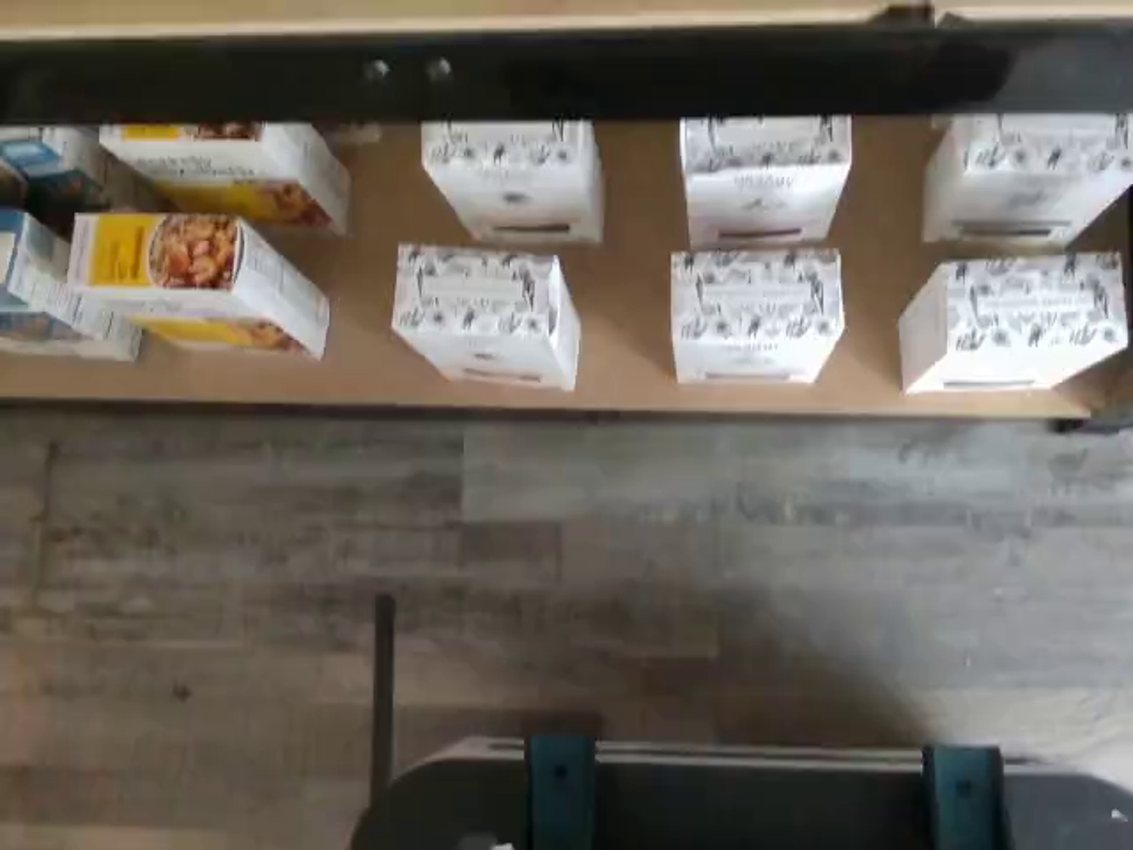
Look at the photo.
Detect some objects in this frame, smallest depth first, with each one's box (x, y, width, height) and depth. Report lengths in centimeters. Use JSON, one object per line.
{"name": "white patterned box", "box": [899, 253, 229, 140], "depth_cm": 75.0}
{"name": "white patterned box", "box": [671, 250, 173, 132], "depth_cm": 77.6}
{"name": "white patterned box", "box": [393, 244, 188, 146], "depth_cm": 79.5}
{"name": "white patterned box", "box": [922, 115, 211, 131], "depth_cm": 80.2}
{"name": "yellow and white food box", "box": [67, 214, 262, 144], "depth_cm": 80.6}
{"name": "white patterned box", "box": [680, 117, 172, 131], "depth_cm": 81.7}
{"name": "white patterned box", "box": [421, 120, 183, 124], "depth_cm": 86.9}
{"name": "yellow and white food box", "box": [0, 209, 142, 152], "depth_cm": 88.0}
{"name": "yellow and white food box", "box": [99, 122, 252, 110], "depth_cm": 88.1}

